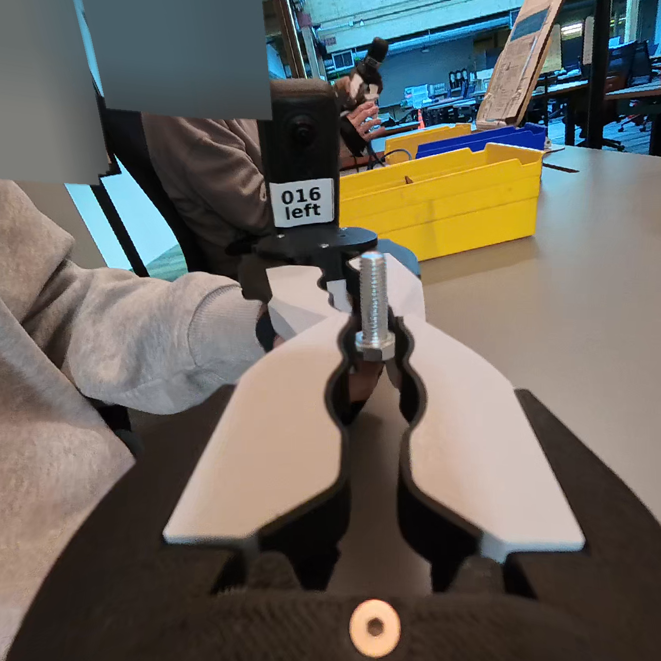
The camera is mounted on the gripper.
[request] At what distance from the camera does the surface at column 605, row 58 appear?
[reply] 134.4 cm.
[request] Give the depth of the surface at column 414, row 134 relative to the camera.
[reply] 136.2 cm.
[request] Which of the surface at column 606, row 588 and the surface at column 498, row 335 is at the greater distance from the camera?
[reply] The surface at column 498, row 335.
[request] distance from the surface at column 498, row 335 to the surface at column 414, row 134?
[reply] 121.5 cm.
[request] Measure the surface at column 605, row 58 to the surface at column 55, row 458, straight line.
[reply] 184.3 cm.
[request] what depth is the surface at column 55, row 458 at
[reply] 26.2 cm.
